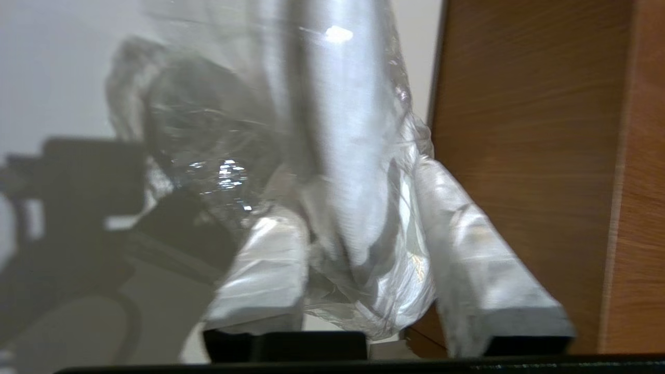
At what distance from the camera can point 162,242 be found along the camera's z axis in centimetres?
21.1

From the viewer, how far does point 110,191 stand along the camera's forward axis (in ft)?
0.653

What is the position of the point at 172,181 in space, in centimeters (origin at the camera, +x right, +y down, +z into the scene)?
(-10.2, -0.5, 21.1)

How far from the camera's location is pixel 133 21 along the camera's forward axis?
0.660ft

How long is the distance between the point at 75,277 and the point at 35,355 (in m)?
0.045

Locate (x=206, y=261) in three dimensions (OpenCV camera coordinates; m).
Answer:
(-0.084, 0.048, 0.221)

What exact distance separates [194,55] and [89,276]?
0.147 m

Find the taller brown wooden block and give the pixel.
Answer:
(519,129)

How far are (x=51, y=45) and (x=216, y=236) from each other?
0.141 metres

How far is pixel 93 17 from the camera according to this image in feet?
0.633

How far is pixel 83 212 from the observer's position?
194 mm

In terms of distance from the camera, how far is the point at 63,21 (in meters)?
0.187

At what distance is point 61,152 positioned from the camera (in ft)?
0.619

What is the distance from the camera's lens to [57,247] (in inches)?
7.41
